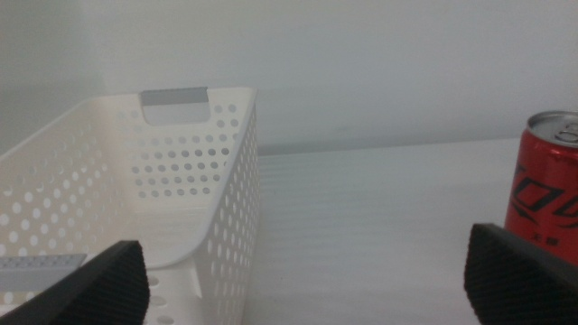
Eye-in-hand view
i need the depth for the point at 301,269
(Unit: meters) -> 0.399
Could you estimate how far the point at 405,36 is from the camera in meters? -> 0.569
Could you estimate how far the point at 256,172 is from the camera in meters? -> 0.404
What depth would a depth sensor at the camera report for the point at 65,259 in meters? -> 0.201
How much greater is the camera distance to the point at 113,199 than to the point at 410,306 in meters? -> 0.094
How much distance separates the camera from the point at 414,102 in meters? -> 0.615
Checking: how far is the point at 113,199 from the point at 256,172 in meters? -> 0.166
